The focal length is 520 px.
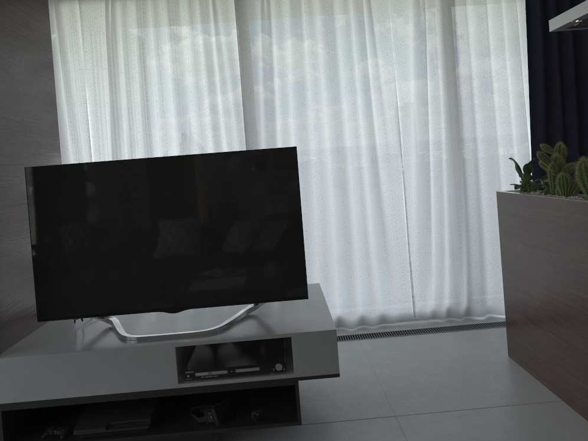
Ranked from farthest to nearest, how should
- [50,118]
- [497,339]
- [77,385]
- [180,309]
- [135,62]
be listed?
[135,62]
[497,339]
[50,118]
[180,309]
[77,385]

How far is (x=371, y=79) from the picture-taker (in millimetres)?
3668

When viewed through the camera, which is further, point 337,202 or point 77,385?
point 337,202

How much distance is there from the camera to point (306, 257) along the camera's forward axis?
3.73 m

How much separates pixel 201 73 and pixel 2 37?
4.84 feet

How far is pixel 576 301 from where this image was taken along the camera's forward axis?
2.31m

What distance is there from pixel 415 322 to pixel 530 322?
45.3 inches

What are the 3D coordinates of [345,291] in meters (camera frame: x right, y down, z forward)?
(0.37, 0.51, 3.79)

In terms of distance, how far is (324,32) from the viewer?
3.60 m

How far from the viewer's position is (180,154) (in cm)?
368

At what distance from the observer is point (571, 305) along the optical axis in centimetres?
236

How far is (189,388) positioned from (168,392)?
0.09 meters

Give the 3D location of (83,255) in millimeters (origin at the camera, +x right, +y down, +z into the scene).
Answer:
(-954, 155, 2375)

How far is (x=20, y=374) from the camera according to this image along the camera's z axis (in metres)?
2.21

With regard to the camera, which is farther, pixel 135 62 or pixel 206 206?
pixel 135 62

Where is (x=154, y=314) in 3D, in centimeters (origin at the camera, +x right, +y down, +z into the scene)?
(-71, 47, 271)

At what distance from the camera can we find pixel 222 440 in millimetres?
2436

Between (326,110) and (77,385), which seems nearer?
(77,385)

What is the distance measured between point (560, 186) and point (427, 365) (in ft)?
4.19

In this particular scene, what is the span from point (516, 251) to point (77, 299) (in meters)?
2.24

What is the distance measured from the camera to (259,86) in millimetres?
3660

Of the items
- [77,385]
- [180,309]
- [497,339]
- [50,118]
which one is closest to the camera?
[77,385]

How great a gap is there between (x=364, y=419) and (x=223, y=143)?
81.2 inches
